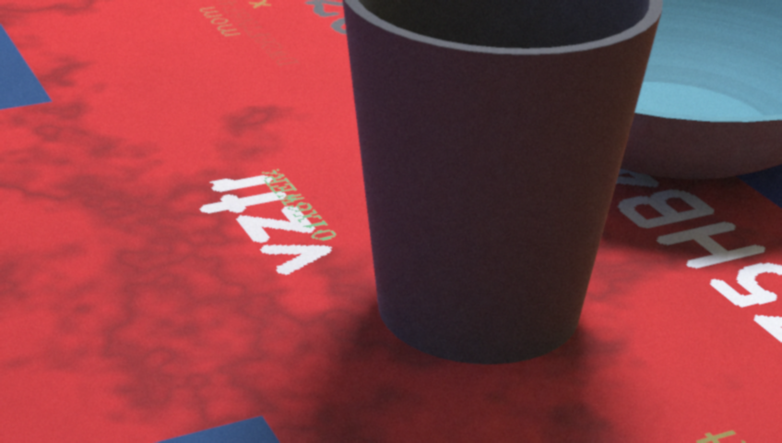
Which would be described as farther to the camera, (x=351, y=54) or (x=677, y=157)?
(x=677, y=157)

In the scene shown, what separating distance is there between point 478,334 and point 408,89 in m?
0.07

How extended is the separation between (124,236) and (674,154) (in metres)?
0.16

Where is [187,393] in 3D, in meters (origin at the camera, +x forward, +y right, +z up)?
(0.372, -0.049, -0.041)

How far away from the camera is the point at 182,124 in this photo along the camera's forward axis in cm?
50.2

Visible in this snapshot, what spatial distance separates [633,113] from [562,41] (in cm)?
4.1

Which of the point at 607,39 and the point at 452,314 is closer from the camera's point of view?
the point at 607,39

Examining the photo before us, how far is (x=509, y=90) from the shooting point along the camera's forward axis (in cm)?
33.9

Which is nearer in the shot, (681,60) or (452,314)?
(452,314)

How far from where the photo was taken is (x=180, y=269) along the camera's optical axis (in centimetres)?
42.3

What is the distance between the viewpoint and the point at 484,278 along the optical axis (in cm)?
37.1

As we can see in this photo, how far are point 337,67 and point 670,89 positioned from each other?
0.382ft

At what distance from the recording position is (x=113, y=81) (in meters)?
0.53

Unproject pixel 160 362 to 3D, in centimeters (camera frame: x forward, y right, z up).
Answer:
(38.3, -5.7, -3.5)

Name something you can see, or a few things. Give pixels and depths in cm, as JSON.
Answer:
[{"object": "cup", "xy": [491, 161], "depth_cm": 35.0}]

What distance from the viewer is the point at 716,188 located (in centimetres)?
47.5

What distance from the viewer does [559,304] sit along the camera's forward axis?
0.38 metres

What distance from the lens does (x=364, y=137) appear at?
14.67 inches
